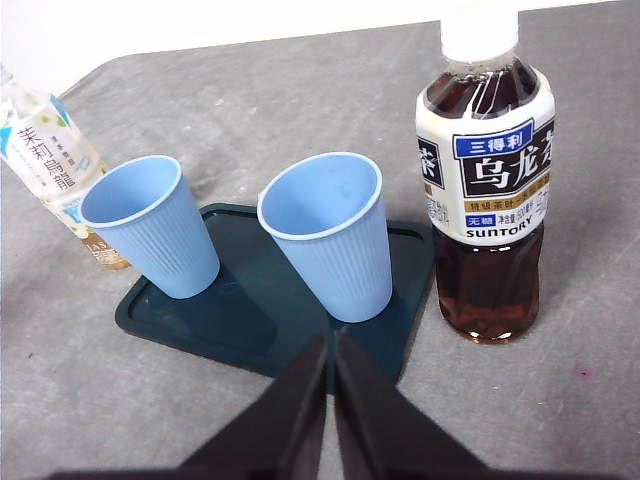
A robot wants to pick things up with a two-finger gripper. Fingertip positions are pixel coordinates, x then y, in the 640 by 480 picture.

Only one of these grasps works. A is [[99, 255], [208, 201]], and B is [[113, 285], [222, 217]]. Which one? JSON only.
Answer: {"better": "A", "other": "slips"}

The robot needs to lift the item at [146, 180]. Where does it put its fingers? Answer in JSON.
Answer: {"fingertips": [[96, 247], [198, 183]]}

